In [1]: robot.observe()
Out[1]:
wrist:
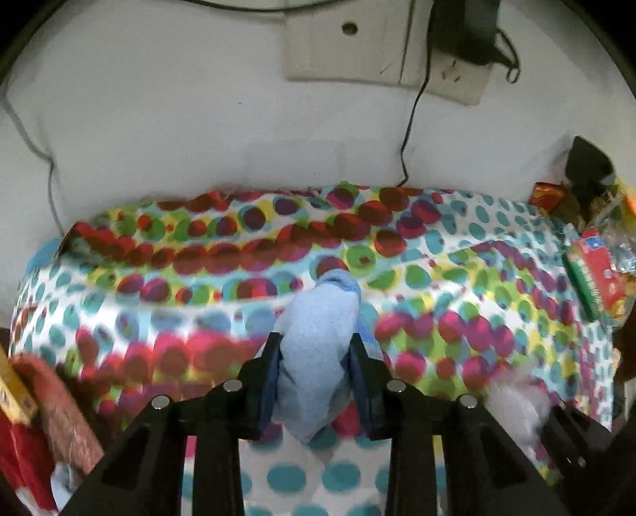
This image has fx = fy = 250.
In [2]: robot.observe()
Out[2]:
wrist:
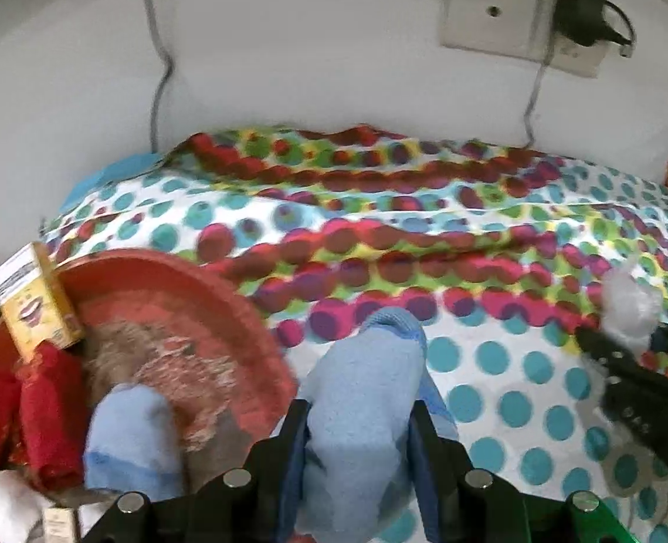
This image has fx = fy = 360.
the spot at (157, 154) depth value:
12.7 inches.
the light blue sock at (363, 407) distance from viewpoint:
3.7 inches.
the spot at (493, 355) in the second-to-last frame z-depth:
5.9 inches.
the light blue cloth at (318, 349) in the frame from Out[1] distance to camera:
3.7 inches.
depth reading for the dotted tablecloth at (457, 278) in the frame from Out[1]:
7.2 inches.
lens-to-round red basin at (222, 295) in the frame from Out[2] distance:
8.1 inches.
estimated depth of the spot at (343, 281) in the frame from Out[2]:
10.0 inches.
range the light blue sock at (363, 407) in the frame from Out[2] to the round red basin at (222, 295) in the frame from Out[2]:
5.4 inches.
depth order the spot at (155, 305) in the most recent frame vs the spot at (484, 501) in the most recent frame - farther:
The spot at (155, 305) in the most recent frame.
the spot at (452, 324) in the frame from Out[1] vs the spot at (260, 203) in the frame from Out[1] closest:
The spot at (452, 324) in the frame from Out[1].
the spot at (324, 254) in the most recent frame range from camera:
10.0 inches.
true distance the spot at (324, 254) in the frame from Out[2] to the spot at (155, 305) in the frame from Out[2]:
5.3 inches.
